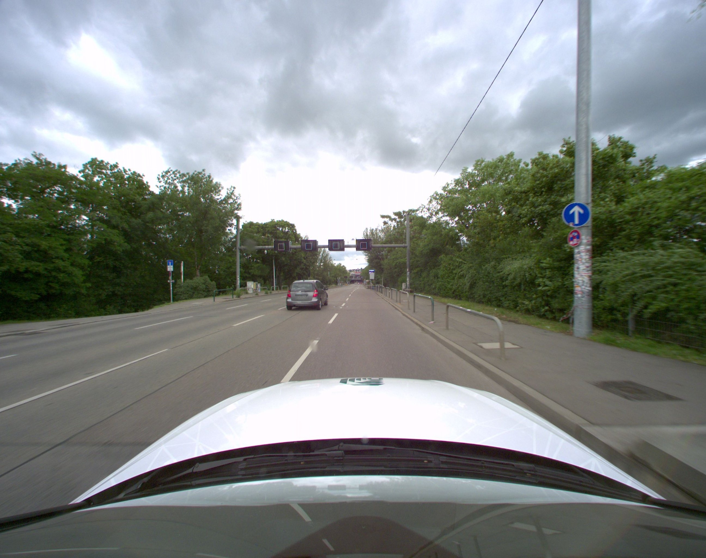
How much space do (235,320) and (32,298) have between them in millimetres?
19749

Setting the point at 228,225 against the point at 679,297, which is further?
the point at 228,225

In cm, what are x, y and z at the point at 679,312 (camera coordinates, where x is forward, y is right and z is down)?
(559, 680, 73)

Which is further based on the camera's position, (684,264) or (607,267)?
(607,267)

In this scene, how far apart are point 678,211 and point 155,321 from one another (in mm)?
16383

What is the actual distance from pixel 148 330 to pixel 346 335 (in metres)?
6.48

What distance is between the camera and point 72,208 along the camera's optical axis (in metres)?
20.4

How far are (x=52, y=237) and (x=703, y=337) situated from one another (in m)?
35.2

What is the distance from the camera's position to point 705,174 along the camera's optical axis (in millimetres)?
6238

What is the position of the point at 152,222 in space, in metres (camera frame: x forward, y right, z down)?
(25.22, -19.64, -5.17)

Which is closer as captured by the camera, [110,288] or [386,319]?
[386,319]

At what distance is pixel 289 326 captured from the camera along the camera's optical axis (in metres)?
8.97

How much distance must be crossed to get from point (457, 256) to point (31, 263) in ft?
94.8

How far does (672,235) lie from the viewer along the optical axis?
22.8 feet

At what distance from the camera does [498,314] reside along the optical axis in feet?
33.6

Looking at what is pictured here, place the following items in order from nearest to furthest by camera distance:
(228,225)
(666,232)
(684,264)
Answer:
(684,264) → (666,232) → (228,225)

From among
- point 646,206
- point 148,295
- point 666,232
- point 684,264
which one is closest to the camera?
point 684,264

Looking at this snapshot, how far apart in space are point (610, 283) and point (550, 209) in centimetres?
385

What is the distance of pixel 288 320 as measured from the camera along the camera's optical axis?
10504 mm

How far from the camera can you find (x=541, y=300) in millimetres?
9097

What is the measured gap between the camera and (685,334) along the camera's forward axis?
18.0ft

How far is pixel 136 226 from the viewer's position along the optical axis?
84.9 ft

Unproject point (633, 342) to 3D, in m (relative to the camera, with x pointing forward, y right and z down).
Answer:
(5.46, 5.71, 1.33)
